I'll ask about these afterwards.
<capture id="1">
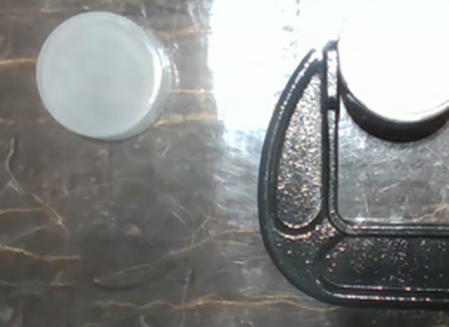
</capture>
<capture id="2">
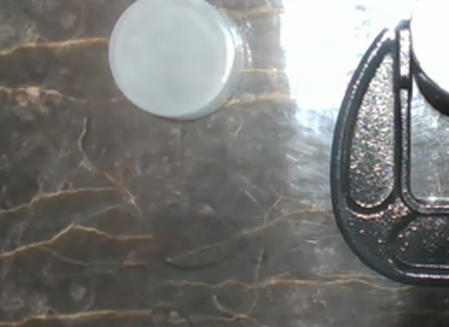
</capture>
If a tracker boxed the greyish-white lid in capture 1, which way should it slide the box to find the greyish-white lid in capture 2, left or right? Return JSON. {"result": "right"}
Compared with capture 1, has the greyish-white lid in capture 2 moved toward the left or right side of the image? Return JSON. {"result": "right"}
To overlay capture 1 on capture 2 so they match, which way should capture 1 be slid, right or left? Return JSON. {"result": "right"}
